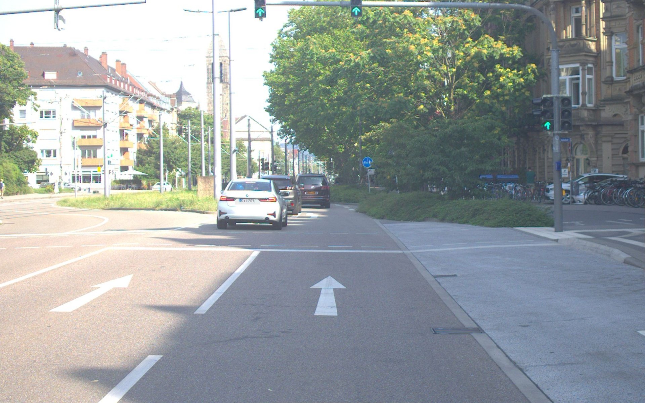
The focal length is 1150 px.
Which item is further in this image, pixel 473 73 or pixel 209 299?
pixel 473 73

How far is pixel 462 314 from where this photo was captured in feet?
42.9

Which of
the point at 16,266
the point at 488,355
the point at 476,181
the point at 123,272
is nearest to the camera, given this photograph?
the point at 488,355

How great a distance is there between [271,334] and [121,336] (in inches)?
56.8

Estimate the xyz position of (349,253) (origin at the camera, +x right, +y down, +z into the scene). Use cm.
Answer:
(56, 107, 2203)

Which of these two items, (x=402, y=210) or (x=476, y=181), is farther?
(x=402, y=210)

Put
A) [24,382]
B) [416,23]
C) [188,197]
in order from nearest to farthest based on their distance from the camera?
[24,382], [188,197], [416,23]

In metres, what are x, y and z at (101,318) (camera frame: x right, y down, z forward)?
(-2.33, 1.28, 12.24)

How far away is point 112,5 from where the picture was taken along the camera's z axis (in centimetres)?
2709

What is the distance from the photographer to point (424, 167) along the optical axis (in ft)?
132

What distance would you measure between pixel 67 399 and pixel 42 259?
42.1 feet

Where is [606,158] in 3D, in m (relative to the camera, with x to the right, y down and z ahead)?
(15.99, -2.19, 64.24)

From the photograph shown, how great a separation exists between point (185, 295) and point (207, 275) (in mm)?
2577

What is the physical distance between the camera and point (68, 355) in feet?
32.3

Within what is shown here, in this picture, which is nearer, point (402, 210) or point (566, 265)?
point (566, 265)

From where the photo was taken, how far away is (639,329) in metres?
11.1

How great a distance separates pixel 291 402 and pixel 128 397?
1148mm

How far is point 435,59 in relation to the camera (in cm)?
6528

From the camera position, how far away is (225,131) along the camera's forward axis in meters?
48.7

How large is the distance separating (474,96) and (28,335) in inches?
2592

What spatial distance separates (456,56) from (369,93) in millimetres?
5760

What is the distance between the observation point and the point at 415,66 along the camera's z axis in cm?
6739

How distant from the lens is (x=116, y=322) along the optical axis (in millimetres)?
11865
